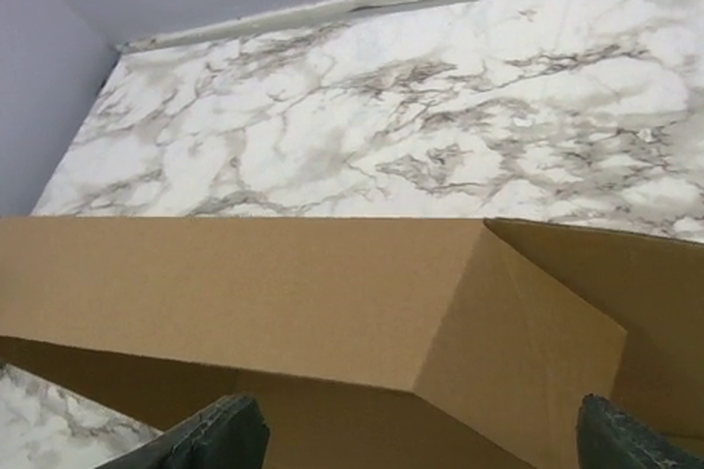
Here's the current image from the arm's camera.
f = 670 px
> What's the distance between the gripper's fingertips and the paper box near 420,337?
I'd put it at 3.3 cm.
